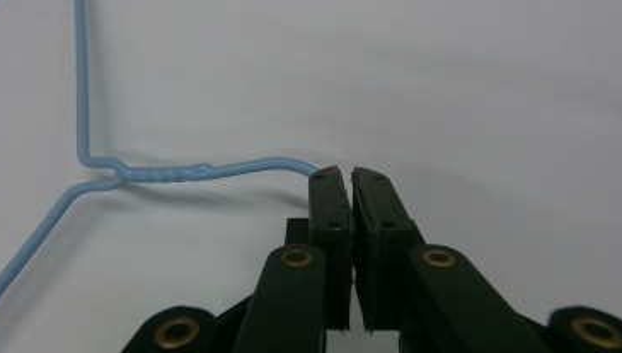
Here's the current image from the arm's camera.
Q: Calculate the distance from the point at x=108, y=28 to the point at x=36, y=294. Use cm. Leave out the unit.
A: 12.4
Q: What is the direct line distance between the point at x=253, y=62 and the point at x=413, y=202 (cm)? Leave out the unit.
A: 9.2
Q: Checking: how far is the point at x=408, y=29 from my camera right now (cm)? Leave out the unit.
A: 16.7
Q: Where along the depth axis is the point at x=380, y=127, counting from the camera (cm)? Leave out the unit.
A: 14.6
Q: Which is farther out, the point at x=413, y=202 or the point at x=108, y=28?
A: point at x=108, y=28
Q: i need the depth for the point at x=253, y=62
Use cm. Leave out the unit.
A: 16.4
